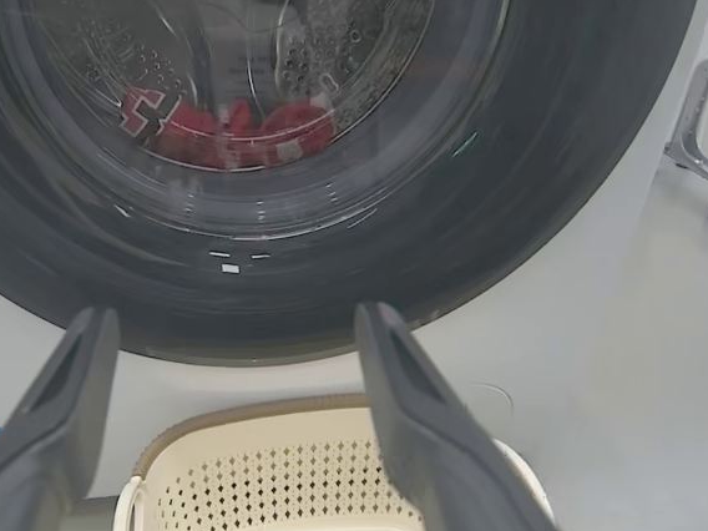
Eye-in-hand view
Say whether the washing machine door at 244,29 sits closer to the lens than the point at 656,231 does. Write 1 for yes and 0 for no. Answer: 1
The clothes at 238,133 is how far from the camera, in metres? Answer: The camera is 0.427 m from the clothes at 238,133.
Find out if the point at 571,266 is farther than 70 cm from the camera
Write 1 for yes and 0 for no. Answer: 0
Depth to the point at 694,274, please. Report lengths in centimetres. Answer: Estimated at 107.7 cm.
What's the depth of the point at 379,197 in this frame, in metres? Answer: 0.414 m or so.
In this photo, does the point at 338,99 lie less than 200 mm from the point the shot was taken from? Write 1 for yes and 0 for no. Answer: 0
